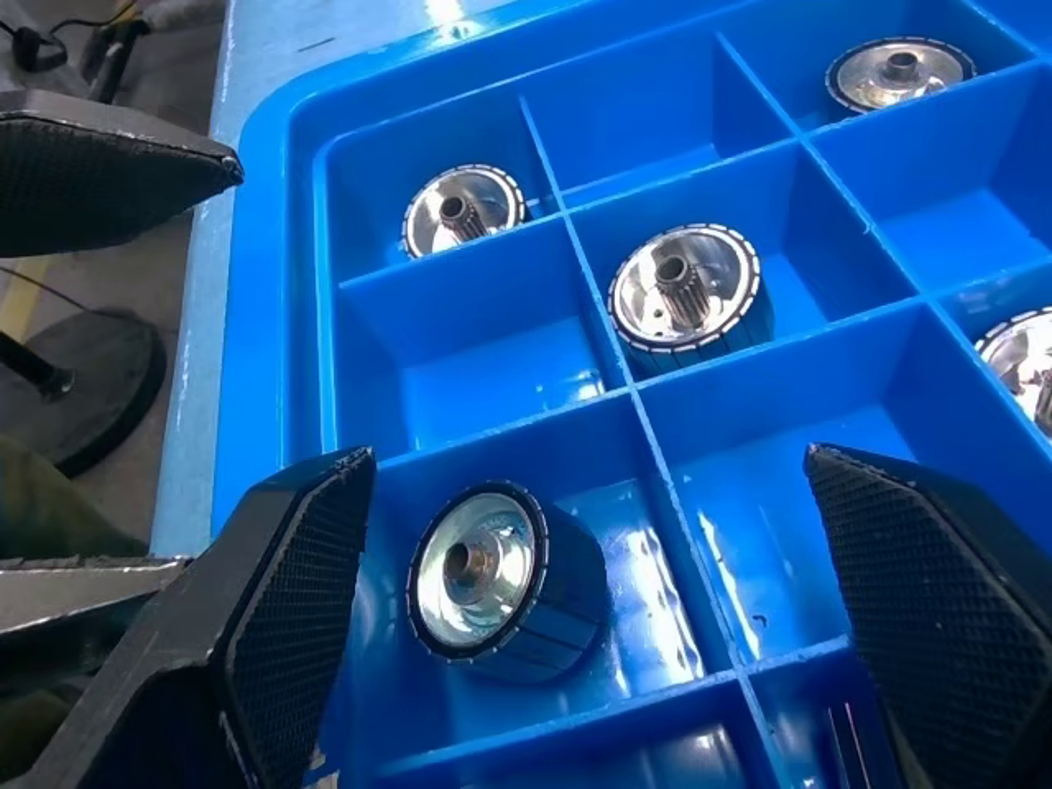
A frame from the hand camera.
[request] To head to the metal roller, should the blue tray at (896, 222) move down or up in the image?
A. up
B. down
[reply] B
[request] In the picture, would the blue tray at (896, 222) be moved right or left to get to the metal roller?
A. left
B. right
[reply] A
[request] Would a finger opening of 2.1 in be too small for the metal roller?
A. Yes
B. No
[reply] B
